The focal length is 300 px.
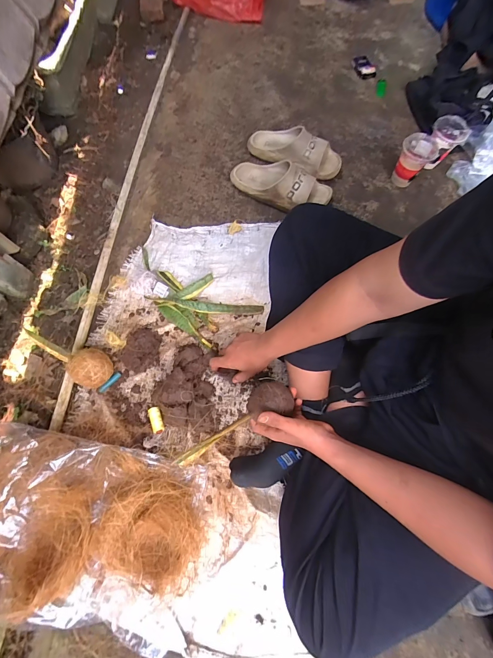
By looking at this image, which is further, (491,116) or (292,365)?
(491,116)

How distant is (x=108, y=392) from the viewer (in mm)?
675

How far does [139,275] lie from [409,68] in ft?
4.566

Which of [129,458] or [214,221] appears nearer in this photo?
[129,458]

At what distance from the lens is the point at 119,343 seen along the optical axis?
2.384ft

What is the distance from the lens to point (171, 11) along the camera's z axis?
1168 mm

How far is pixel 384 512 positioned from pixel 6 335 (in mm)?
867

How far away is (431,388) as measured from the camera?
1.402 ft

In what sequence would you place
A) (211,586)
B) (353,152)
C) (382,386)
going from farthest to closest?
(353,152) > (211,586) > (382,386)

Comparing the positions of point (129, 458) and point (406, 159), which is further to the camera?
point (406, 159)

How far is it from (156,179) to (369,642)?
1.089 metres

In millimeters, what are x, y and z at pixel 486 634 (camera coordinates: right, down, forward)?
(420, 535, 524)

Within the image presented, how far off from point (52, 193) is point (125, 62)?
61.2 centimetres

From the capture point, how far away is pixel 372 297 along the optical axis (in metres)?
0.385

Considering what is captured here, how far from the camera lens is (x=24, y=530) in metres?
0.508

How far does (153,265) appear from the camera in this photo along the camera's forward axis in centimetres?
81.1

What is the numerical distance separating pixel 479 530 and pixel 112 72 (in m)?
1.493

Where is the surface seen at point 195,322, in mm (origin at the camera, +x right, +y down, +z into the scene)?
(-128, -16, 746)

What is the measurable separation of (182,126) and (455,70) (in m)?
1.005

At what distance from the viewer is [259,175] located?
90.5 cm

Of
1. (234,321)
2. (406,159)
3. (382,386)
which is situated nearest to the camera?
(382,386)

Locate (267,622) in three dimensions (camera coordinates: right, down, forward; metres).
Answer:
(0.037, 0.517, 0.528)

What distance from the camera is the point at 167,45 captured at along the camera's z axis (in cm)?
113.1
